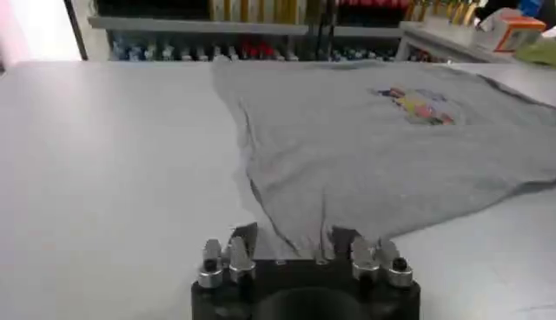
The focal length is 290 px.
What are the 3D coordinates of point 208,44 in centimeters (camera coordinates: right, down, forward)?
(-34.6, -58.7, 141.3)

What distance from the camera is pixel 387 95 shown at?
1.665ft

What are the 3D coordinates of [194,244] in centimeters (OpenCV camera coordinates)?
(-6.4, 6.1, 21.7)

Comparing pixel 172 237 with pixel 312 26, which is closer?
pixel 172 237

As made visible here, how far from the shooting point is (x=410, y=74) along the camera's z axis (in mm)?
621

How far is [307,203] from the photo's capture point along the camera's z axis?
0.860 feet

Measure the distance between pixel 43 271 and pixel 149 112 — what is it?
23.8 cm

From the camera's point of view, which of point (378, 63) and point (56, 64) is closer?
point (56, 64)

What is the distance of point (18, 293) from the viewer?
176 millimetres

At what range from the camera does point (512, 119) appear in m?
0.47

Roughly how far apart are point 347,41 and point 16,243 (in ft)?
5.52

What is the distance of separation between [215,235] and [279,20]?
1.26 meters

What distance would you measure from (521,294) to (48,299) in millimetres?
321

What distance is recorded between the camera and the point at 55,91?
40.5cm

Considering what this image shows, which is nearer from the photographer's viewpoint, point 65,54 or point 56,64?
point 56,64

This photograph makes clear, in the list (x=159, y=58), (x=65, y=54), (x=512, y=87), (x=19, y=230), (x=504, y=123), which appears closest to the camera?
(x=19, y=230)

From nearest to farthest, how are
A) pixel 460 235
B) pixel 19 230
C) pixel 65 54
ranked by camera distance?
pixel 19 230 → pixel 460 235 → pixel 65 54

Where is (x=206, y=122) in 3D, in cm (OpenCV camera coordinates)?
(-9.4, -5.4, 37.3)

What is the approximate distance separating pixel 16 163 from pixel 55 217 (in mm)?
99

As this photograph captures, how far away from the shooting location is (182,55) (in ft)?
4.14

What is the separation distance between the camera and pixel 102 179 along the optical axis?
0.872 feet

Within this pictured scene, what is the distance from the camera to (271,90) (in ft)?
1.57

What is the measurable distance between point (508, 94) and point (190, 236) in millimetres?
667
